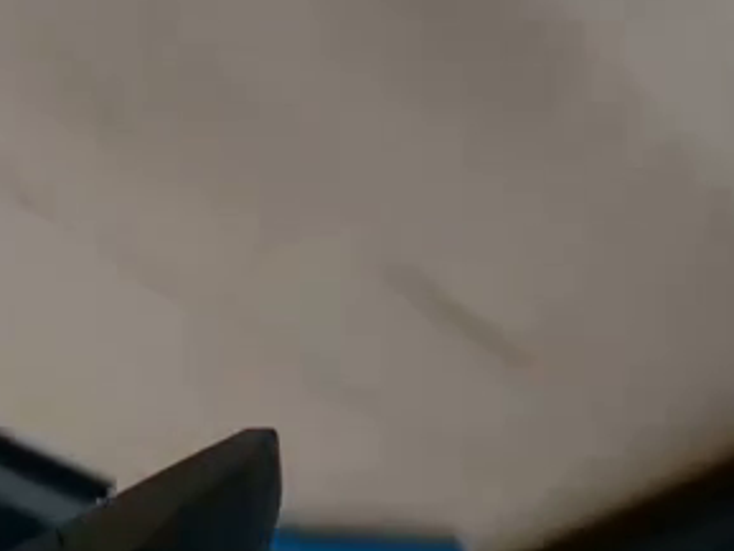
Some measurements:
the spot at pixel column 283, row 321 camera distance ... 200mm
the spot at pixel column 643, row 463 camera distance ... 216mm
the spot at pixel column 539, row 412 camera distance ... 208mm
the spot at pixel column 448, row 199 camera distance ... 168mm
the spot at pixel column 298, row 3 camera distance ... 146mm
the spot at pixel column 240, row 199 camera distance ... 177mm
